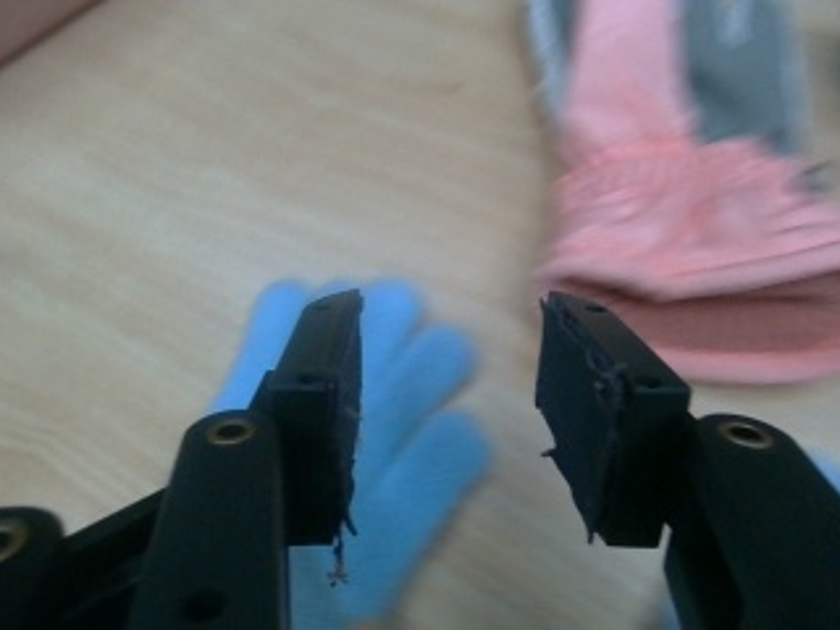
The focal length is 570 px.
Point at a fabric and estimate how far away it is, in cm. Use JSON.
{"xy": [754, 282], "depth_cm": 14.4}
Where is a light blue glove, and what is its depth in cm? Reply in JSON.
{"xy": [421, 465], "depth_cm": 16.0}
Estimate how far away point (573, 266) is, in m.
0.156
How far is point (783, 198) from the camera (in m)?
0.163
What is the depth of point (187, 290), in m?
0.201
